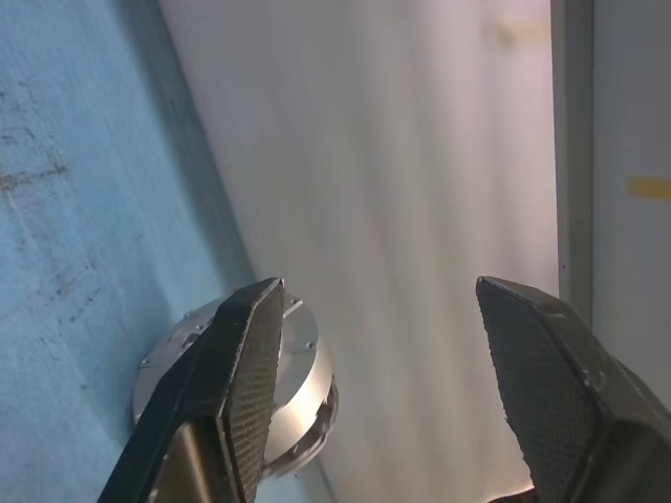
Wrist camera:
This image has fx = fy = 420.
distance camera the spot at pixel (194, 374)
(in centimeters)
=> 6.7 centimeters.
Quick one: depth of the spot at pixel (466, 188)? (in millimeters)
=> 542 millimeters.
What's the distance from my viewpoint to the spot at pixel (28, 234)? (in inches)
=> 6.4 inches.
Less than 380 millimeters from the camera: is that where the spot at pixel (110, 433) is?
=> Yes.
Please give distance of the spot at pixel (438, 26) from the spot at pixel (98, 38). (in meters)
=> 0.342 meters.
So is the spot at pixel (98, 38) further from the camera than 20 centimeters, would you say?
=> Yes.
